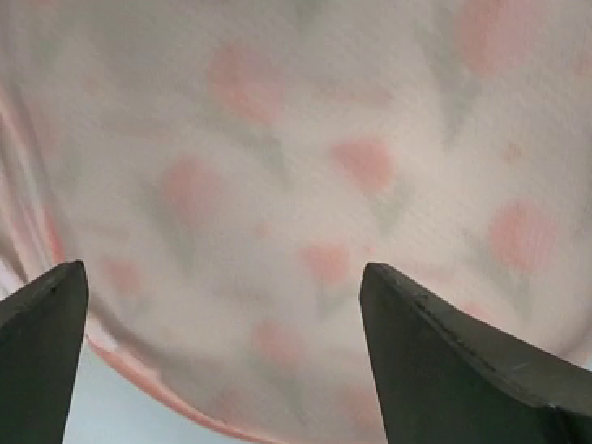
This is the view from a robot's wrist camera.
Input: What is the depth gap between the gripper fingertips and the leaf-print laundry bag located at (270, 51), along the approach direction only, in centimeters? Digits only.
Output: 7
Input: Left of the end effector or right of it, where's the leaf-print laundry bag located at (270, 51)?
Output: right
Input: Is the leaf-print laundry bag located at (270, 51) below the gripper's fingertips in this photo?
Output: no
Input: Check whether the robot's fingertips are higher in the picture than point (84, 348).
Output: yes
